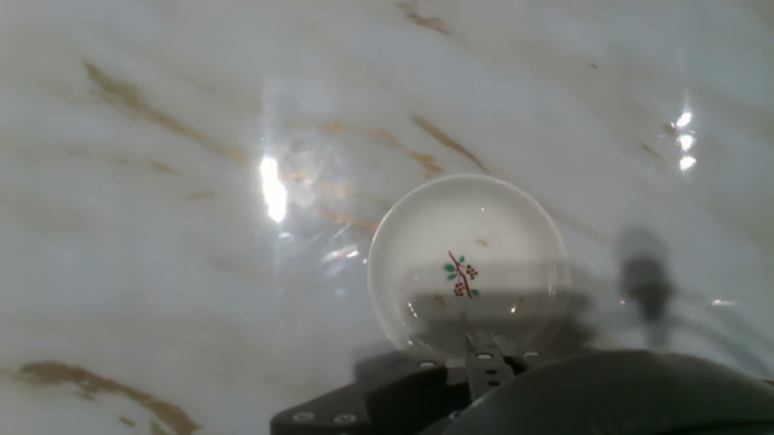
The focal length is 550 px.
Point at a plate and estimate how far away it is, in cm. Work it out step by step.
Pixel: (468, 272)
Opposite edges: (368, 272), (566, 258)
Span in the image = sqrt((566 - 368)^2 + (272 - 258)^2) = 198 px
Real span: about 10.1 cm
Distance from the camera = focal length * real span / span in the image = 550 * 10.1 / 198 = 28.1 cm
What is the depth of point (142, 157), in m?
0.284
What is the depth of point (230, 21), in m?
0.291
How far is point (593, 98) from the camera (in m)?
0.302
